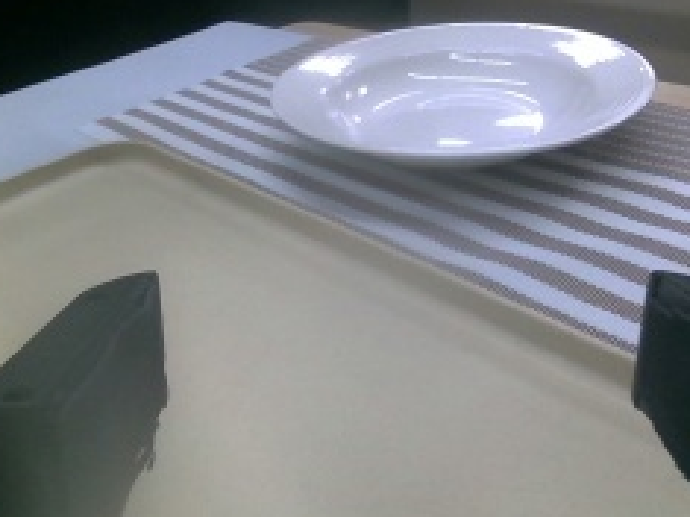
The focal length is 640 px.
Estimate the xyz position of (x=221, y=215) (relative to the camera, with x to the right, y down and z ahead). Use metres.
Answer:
(-0.061, -0.021, 0.317)

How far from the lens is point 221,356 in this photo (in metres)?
0.23

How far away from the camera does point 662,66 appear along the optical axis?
137.1 cm

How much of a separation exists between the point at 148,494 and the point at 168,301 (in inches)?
3.75

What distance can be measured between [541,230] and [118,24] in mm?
753

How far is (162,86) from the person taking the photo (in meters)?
0.50

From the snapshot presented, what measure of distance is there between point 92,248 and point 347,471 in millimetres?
183

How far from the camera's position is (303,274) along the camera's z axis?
0.884 ft

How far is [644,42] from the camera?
54.00 inches

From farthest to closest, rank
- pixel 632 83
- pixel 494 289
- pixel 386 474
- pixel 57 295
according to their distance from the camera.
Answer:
pixel 632 83, pixel 57 295, pixel 494 289, pixel 386 474

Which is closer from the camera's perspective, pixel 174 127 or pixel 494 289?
pixel 494 289

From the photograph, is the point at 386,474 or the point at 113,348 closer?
the point at 113,348

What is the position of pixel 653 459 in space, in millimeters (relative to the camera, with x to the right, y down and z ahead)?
(87, 57, 180)

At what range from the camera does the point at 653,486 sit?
173mm

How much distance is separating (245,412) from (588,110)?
243 mm

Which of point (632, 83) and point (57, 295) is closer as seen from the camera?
point (57, 295)

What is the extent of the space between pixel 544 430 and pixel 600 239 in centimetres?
11.7

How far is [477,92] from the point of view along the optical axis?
1.345ft

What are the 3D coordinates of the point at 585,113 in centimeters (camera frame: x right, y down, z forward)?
(12.6, -7.6, 33.6)

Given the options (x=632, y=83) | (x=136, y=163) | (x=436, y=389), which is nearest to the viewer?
(x=436, y=389)

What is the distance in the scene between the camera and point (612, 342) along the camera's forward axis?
22.5 cm

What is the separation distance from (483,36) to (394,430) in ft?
1.05

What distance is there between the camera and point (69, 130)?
438mm
